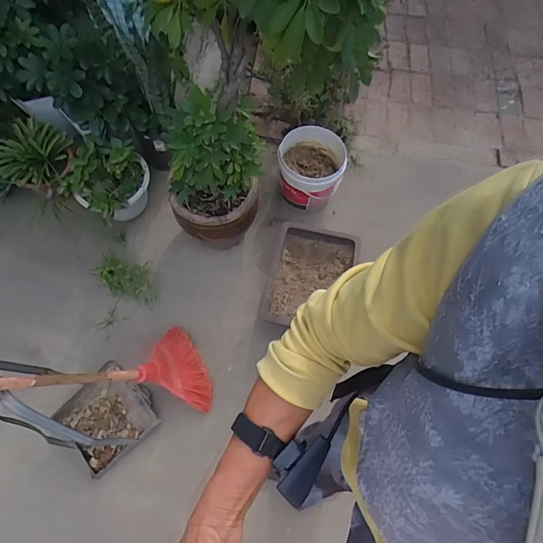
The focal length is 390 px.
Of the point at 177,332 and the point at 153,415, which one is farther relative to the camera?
the point at 177,332

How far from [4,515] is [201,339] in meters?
0.784

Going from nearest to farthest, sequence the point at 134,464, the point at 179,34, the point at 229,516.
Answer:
the point at 229,516
the point at 179,34
the point at 134,464

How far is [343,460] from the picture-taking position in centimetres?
50.7

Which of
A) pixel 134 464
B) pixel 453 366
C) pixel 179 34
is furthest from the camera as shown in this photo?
pixel 134 464

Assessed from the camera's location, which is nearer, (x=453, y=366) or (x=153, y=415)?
(x=453, y=366)

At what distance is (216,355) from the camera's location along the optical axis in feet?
4.665

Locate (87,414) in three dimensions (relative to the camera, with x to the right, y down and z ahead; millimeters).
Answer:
(-618, 481, 1299)

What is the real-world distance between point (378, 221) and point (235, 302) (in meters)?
0.780

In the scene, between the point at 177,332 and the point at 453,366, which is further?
the point at 177,332

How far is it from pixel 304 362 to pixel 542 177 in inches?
10.89

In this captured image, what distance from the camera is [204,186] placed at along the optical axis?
1285mm

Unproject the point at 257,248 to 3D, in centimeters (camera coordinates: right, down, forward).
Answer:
(-5.6, -9.6, 161.4)

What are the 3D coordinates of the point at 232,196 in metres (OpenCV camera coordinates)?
(-0.133, -0.257, 1.321)

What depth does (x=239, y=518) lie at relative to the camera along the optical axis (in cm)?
39.6

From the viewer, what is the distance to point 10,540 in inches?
45.34

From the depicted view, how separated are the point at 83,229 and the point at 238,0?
3.614ft

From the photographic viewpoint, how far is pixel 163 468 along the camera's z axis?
1214 millimetres

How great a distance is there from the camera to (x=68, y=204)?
1.507 meters

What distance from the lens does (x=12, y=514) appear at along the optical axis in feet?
3.855

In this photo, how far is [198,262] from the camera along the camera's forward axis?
5.497 ft

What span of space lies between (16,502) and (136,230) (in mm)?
1012

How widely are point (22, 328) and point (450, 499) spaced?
61.12 inches
